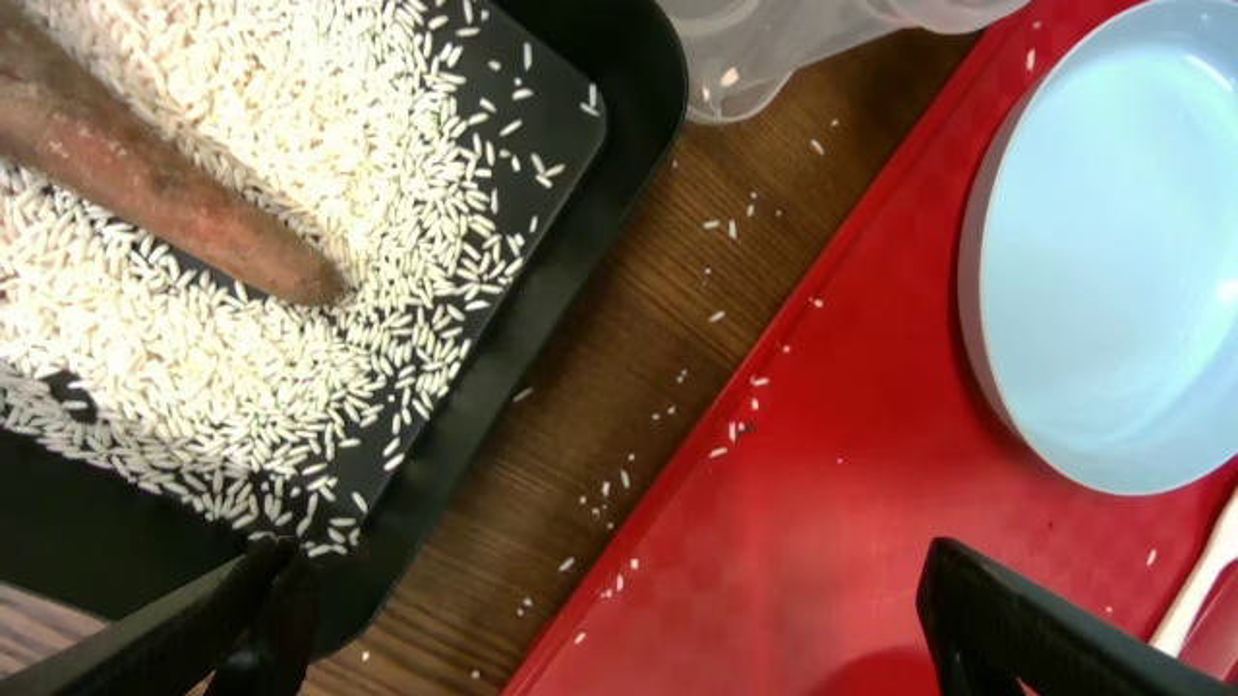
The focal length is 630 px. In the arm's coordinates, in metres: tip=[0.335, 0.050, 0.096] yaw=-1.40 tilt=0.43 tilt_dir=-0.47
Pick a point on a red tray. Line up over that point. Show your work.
Red tray: pixel (776, 534)
Going straight down, the gripper lands at: (525, 418)
Error right in the picture ~ 0.090 m
Error up in the picture ~ -0.047 m
Picture right, in the arm's axes = (cos(yaw), sin(yaw)) = (cos(-1.40), sin(-1.40)) = (0.170, -0.985)
Picture up, in the arm's axes = (-sin(yaw), cos(yaw)) = (0.985, 0.170)
Move = error right * picture right + error up * picture up = 0.090 * (0.170, -0.985) + (-0.047) * (0.985, 0.170) = (-0.031, -0.097) m
Goal = tip + move = (0.335, 0.050) + (-0.031, -0.097) = (0.304, -0.047) m
Distance to move = sqrt((-0.031)**2 + (-0.097)**2) = 0.102 m
Lined up to begin with (within 0.02 m)? 0.102 >= 0.02, so no
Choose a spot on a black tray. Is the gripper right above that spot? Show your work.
Black tray: pixel (105, 544)
Going straight down, the gripper lands at: (525, 418)
Error right in the picture ~ -0.106 m
Error up in the picture ~ -0.023 m
Picture right, in the arm's axes = (cos(yaw), sin(yaw)) = (cos(-1.40), sin(-1.40)) = (0.170, -0.985)
Picture up, in the arm's axes = (-sin(yaw), cos(yaw)) = (0.985, 0.170)
Move = error right * picture right + error up * picture up = -0.106 * (0.170, -0.985) + (-0.023) * (0.985, 0.170) = (-0.041, 0.100) m
Goal = tip + move = (0.335, 0.050) + (-0.041, 0.100) = (0.294, 0.150) m
Distance to move = sqrt((-0.041)**2 + 0.100**2) = 0.108 m
Lined up (within 0.02 m)? 0.108 >= 0.02, so no
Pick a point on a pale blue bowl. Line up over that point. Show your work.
Pale blue bowl: pixel (1097, 261)
Going straight down, the gripper lands at: (525, 418)
Error right in the picture ~ 0.228 m
Error up in the picture ~ 0.054 m
Picture right, in the arm's axes = (cos(yaw), sin(yaw)) = (cos(-1.40), sin(-1.40)) = (0.170, -0.985)
Picture up, in the arm's axes = (-sin(yaw), cos(yaw)) = (0.985, 0.170)
Move = error right * picture right + error up * picture up = 0.228 * (0.170, -0.985) + 0.054 * (0.985, 0.170) = (0.092, -0.215) m
Goal = tip + move = (0.335, 0.050) + (0.092, -0.215) = (0.427, -0.165) m
Distance to move = sqrt(0.092**2 + (-0.215)**2) = 0.234 m
Lined up to begin with (within 0.02 m)? 0.234 >= 0.02, so no
